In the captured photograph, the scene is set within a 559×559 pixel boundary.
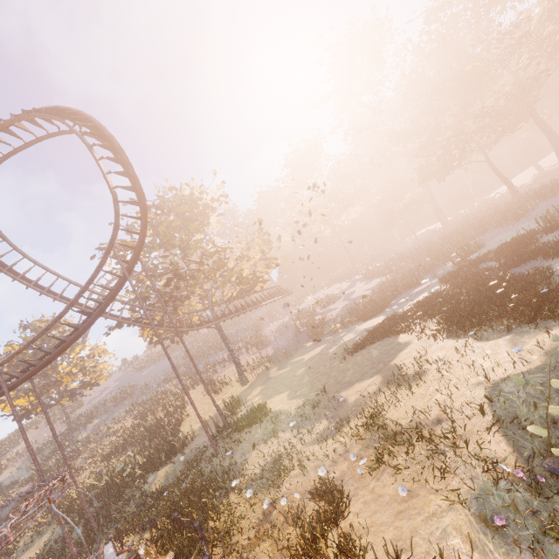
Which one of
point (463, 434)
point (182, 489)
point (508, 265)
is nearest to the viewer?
point (463, 434)

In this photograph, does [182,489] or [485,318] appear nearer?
[485,318]

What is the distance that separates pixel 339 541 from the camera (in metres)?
5.49

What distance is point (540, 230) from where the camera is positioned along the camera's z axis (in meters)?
18.6

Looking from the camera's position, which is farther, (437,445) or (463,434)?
(437,445)

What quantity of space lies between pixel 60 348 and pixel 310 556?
15.5 metres

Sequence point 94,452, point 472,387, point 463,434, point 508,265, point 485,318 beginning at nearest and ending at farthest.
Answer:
point 463,434 → point 472,387 → point 485,318 → point 508,265 → point 94,452

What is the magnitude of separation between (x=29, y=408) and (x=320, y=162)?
184 ft

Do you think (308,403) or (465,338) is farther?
(308,403)

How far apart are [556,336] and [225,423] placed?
15044 mm

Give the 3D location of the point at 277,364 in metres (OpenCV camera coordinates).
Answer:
(-0.21, 8.26, 27.11)

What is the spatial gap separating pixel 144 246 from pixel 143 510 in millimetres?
18605

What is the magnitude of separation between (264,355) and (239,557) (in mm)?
22711

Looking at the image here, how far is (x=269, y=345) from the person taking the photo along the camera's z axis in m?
34.7

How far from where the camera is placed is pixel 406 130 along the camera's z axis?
145 feet

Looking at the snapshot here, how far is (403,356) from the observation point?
12.3 metres

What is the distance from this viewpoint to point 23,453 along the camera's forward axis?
4088 centimetres

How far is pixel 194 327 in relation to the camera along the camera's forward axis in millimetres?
25625

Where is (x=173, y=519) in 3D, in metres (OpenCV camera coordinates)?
(-3.87, 8.75, 10.20)

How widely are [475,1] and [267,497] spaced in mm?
57478

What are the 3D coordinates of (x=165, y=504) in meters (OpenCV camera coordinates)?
(-4.87, 9.61, 11.95)

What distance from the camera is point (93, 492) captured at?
62.3 ft

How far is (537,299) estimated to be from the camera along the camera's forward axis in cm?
889
